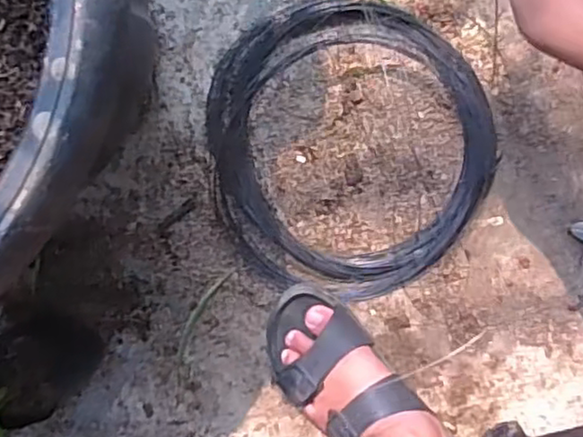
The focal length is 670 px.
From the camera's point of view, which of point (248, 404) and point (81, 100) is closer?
point (81, 100)

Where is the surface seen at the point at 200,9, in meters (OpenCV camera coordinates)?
(-0.100, -0.233, 0.730)

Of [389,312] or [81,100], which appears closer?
[81,100]

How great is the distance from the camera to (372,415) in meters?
0.704

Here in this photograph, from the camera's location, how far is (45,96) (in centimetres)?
38.4

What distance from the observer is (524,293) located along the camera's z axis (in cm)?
73.7

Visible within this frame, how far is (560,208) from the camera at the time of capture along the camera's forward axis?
71.6 cm

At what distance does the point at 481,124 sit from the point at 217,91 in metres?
0.290

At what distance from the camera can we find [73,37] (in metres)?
0.377

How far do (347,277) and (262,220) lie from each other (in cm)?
11.4

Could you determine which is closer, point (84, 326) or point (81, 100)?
point (81, 100)

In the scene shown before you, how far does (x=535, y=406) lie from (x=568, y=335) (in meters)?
0.088

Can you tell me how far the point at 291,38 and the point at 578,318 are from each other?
44.3 centimetres

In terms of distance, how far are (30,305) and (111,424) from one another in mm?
164

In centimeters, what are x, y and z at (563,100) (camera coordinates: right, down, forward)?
(29.7, -12.9, 69.6)

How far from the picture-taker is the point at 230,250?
76.2cm

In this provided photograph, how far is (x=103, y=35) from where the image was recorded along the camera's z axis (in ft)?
1.265

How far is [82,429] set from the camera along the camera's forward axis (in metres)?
0.816

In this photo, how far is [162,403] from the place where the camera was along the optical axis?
79.7 cm

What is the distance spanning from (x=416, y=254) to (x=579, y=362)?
21.6 cm

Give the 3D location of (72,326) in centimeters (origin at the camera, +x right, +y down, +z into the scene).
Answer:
(-24.5, 11.8, 79.6)
